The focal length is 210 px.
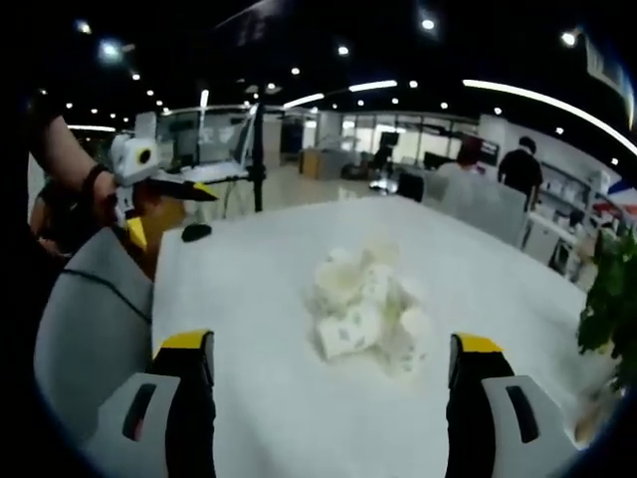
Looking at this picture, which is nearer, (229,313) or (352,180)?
(229,313)

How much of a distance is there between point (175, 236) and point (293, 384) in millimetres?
560

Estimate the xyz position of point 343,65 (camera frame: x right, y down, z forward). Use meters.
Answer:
(0.297, -3.594, 3.158)

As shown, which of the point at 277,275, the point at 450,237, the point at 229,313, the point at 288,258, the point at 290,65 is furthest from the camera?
the point at 290,65

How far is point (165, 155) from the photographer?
398.3 centimetres

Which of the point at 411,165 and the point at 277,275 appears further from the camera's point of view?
the point at 411,165

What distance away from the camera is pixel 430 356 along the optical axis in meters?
0.26

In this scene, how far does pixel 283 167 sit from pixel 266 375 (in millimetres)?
5861

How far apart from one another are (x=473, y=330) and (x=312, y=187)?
4.48 m

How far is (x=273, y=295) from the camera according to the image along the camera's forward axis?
0.37 metres

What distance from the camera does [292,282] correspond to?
0.41m

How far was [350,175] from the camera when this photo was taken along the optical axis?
5285 mm

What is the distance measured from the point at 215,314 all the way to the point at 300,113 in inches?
238.52

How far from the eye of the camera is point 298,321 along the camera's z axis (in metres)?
0.32

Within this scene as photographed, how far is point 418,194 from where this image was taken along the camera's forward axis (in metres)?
4.07

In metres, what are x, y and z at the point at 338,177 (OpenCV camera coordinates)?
(0.252, -1.675, 5.289)

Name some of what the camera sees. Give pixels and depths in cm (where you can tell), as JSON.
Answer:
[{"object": "paper cups", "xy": [363, 309], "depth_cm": 27.0}, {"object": "counter", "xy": [249, 299], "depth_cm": 35.0}, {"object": "plant", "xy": [609, 294]}]

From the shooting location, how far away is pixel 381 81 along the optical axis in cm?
345.4
